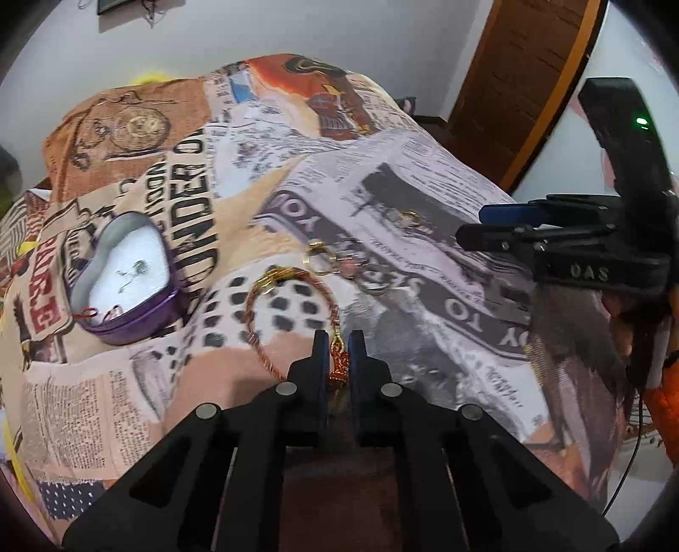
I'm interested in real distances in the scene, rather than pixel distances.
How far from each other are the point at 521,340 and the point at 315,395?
0.124 m

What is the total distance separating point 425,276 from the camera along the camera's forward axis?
0.158m

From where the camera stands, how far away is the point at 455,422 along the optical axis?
0.212ft

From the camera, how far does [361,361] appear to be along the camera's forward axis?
0.096 metres

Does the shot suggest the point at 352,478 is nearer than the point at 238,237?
Yes

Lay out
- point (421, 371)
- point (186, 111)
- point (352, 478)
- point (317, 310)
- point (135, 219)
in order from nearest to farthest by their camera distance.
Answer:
1. point (352, 478)
2. point (421, 371)
3. point (317, 310)
4. point (135, 219)
5. point (186, 111)

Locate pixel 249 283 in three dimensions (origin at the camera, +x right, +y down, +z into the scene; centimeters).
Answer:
(-4.9, 0.6, 13.4)

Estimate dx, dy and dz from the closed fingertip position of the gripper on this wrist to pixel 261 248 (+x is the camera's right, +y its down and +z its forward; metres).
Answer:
(-0.046, -0.049, 0.018)

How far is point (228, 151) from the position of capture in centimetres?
25.6

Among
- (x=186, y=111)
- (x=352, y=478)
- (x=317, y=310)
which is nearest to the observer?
(x=352, y=478)

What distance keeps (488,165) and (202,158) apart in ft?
6.260

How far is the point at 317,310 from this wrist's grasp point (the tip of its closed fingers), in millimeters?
20

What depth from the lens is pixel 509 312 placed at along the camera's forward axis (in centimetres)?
14.2

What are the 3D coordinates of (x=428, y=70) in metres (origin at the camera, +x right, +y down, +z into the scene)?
(0.625, -1.440, 1.361)

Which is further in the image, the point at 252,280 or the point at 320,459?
the point at 252,280

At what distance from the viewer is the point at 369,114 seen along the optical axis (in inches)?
16.34

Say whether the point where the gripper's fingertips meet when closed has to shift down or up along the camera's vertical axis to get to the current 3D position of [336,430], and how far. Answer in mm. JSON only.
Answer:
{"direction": "down", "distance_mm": 29}

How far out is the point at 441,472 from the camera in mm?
44

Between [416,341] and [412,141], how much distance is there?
27.8 centimetres

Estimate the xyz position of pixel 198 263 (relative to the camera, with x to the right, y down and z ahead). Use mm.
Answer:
(-109, -8, 179)

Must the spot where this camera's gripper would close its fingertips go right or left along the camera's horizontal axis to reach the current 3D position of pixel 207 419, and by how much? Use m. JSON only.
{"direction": "left", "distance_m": 0.039}

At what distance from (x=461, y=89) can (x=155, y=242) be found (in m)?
2.190

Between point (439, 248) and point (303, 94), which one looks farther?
point (303, 94)

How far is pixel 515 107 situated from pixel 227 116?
1.793 metres

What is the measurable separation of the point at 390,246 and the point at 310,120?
0.285 meters

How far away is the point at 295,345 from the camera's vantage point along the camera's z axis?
0.120 metres

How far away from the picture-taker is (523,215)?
0.524 ft
